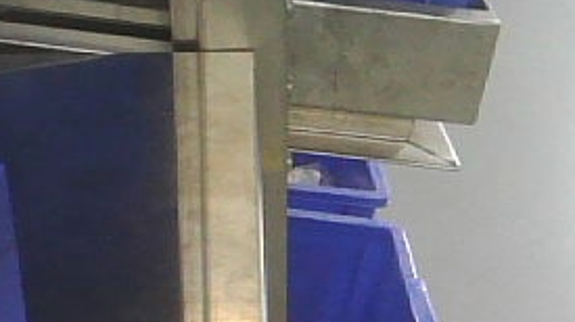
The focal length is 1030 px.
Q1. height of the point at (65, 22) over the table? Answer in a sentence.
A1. Measured up from the table, the point at (65, 22) is at 0.0 centimeters.

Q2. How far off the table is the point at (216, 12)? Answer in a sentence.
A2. Relative to the table, the height of the point at (216, 12) is 2.4 centimeters.

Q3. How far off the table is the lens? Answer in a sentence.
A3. The camera is 20.1 centimeters above the table.

